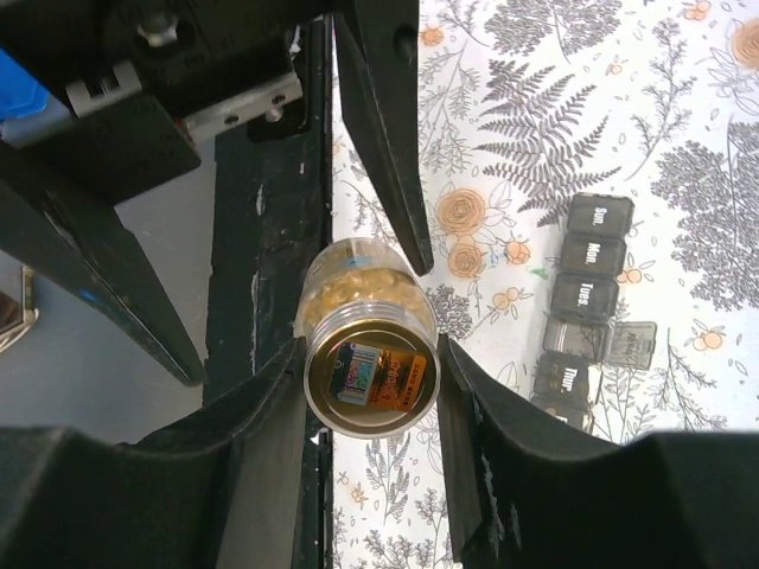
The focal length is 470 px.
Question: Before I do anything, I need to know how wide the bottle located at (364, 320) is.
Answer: Approximately 40 millimeters

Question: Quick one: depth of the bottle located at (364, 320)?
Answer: Approximately 129 millimeters

